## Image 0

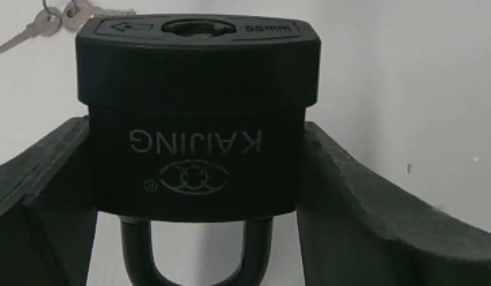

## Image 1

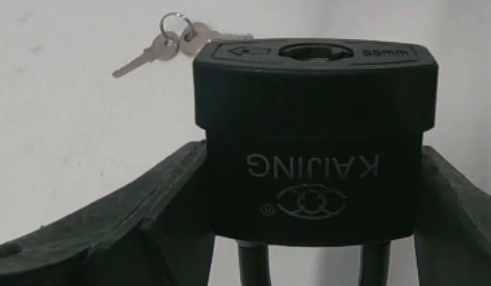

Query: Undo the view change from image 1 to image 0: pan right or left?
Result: Left.
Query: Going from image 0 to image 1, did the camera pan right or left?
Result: Left.
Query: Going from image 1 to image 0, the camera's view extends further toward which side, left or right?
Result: Right.
